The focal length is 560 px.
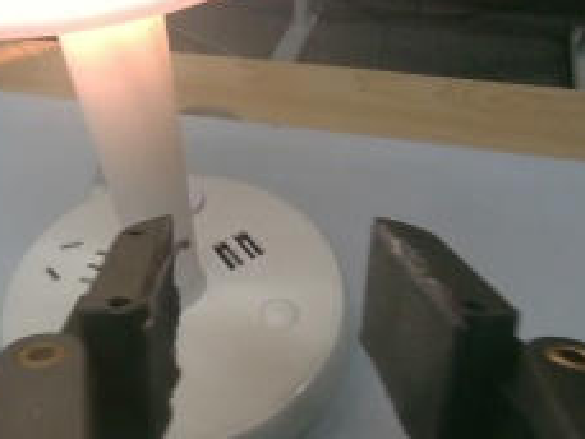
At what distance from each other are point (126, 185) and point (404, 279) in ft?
0.253

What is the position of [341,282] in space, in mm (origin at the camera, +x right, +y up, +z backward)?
(15, -21, -188)

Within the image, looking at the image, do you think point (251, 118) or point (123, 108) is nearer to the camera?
point (123, 108)

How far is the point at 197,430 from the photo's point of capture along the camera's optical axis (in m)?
0.149

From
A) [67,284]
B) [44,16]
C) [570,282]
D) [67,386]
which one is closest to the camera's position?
[67,386]

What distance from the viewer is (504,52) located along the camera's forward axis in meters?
1.614

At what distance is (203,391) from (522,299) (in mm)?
133

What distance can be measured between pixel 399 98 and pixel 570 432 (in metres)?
0.309

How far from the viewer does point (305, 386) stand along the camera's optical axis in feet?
0.526

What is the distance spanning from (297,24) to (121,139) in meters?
1.623

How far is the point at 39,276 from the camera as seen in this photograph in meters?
0.182

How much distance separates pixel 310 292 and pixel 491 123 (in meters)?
0.202

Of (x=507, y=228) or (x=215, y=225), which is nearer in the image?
(x=215, y=225)

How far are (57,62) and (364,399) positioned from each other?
315 mm

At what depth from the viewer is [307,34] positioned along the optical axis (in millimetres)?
1642

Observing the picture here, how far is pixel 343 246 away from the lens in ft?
0.783

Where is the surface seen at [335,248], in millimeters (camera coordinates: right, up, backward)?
(17, -12, -237)

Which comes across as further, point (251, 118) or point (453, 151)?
point (251, 118)

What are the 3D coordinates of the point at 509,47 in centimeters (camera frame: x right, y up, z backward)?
(58.6, 47.2, -162.8)

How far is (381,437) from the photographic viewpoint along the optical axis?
18.2 cm

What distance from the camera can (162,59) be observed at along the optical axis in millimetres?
120

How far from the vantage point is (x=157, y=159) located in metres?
0.133

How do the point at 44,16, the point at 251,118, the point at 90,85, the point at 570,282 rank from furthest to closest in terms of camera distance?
the point at 251,118, the point at 570,282, the point at 90,85, the point at 44,16
